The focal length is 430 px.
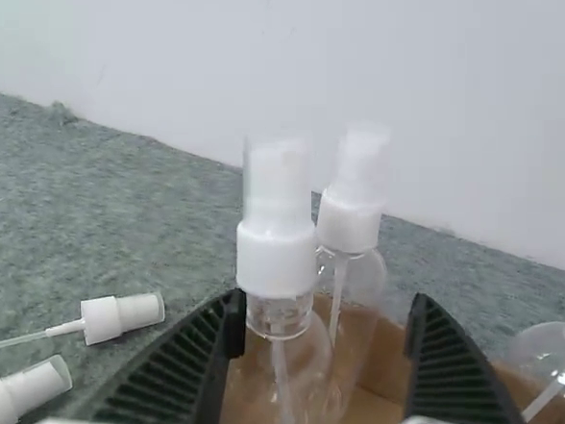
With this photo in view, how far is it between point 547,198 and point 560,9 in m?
0.14

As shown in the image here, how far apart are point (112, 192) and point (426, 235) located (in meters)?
0.27

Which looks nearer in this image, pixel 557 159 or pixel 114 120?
pixel 557 159

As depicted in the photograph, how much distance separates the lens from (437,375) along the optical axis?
0.09m

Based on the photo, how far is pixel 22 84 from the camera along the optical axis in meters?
0.50

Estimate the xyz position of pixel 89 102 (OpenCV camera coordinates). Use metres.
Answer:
(-0.207, -0.118, 0.472)

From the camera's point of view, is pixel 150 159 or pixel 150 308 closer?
pixel 150 308

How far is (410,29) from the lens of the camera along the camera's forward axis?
1.030ft

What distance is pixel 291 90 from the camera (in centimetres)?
37.4

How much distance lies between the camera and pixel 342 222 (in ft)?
0.52

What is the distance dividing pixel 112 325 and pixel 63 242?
96mm

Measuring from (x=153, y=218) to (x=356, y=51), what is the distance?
206 mm

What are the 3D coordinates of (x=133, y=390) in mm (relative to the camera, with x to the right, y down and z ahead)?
(-29, 35, 86)

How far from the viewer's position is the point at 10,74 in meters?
0.50

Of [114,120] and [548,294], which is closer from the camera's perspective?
[548,294]

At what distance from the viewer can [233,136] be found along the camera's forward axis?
16.42 inches

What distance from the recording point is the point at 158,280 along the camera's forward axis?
0.953 feet

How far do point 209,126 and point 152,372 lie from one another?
1.160ft

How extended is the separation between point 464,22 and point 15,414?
13.64 inches

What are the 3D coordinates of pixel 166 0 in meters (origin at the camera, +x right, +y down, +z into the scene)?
(-0.101, -0.184, 0.382)

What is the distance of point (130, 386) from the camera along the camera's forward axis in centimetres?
8.6
